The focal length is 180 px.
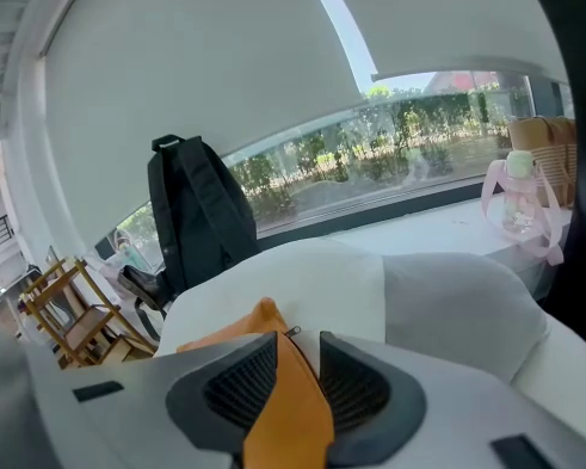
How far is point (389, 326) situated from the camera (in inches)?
7.98

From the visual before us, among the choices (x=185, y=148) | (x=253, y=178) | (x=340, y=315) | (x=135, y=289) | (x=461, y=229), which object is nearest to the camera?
(x=340, y=315)

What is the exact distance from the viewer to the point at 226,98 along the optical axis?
431 mm

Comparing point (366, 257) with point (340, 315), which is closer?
point (340, 315)

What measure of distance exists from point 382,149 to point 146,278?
978 millimetres

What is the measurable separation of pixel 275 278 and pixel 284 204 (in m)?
0.531

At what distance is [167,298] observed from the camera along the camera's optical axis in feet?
1.704

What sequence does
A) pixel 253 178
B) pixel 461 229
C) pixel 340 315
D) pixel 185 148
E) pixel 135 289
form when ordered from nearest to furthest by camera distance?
pixel 340 315 → pixel 461 229 → pixel 185 148 → pixel 135 289 → pixel 253 178

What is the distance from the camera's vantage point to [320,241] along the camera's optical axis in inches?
11.11

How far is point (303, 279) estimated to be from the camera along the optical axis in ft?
0.831

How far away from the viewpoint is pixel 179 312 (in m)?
0.306

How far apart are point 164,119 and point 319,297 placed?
0.691 meters

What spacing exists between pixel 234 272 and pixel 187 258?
248 millimetres

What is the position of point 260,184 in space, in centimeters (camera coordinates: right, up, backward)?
(-13.3, 20.7, -72.8)

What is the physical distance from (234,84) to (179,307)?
1.881 ft

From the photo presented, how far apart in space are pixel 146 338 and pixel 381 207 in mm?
1021

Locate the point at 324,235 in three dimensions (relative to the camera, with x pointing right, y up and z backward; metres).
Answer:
(0.106, -0.004, -0.609)

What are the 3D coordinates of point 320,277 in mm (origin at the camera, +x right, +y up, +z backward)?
(39, -61, -248)

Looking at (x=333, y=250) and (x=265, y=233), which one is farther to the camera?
(x=265, y=233)

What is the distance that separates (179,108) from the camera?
45.0 cm

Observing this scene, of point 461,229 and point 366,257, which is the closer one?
point 366,257

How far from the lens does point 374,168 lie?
656 millimetres

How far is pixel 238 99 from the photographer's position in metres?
0.432
